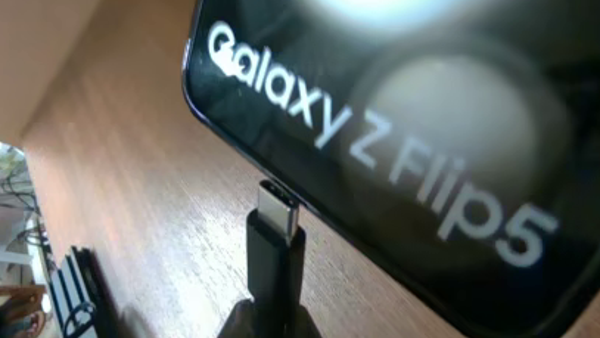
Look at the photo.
Is the distance from the camera to the spot at (344, 40) smaller than the distance from the camera to the spot at (78, 14)? Answer yes or no.
yes
Give me the depth of the spot at (229, 310). A rough figure will do.
38cm
does the spot at (367, 180) sit further than 3cm away from the lens
Answer yes or no.
yes
distance camera the spot at (557, 192)
A rough figure will do.
5cm
Please give distance of the spot at (557, 192) from the spot at (11, 84). A rough figure will do.
85cm
What distance is the spot at (378, 101) from the camera at? A rough figure will do.
6cm
